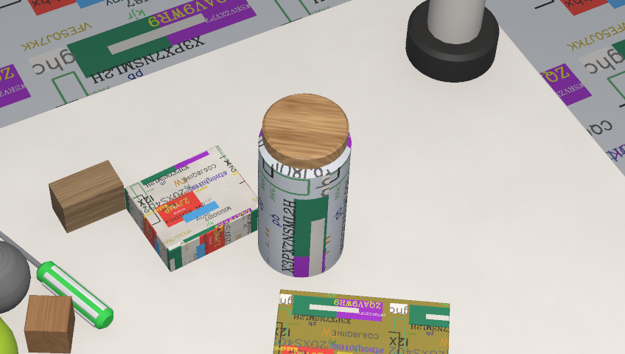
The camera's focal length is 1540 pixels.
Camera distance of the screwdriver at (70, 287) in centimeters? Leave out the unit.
118.5
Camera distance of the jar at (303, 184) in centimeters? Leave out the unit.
112.0
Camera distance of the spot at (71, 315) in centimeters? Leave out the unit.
116.9
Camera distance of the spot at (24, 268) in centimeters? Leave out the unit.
116.8
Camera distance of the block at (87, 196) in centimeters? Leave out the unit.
122.3
